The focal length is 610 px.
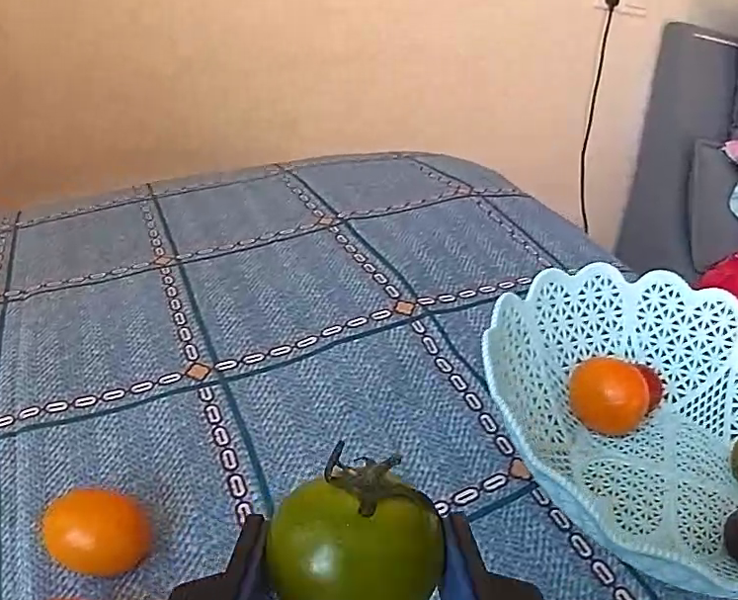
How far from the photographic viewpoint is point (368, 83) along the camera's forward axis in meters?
1.166

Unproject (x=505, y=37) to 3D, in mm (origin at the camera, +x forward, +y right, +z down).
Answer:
(1210, 292, -574)

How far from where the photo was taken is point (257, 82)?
1086 millimetres

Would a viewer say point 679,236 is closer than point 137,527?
No

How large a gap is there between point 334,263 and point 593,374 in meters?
0.195

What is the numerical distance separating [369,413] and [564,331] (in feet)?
0.370

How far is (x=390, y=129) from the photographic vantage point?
1.236 m

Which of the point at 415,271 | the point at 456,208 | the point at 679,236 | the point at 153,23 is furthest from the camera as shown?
the point at 679,236

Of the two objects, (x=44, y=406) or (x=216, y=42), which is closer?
(x=44, y=406)

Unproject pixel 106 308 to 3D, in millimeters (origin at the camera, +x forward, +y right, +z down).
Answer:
(355, -163, 2)

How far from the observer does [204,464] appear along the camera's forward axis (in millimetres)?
266

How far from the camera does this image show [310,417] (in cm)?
29.3

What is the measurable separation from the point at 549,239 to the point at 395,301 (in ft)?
0.529

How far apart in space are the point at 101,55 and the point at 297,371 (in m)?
0.901

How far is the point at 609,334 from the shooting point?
0.323 metres

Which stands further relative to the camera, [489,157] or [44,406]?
[489,157]

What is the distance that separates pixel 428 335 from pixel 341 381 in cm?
6.3

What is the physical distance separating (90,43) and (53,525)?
98.3 centimetres

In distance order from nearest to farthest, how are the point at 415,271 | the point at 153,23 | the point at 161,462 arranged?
the point at 161,462 → the point at 415,271 → the point at 153,23

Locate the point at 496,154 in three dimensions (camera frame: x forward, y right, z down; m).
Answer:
(1.359, 0.292, -0.339)

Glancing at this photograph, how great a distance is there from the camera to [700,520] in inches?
9.33

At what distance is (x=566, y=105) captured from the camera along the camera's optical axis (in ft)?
4.443

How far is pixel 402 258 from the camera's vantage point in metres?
0.407
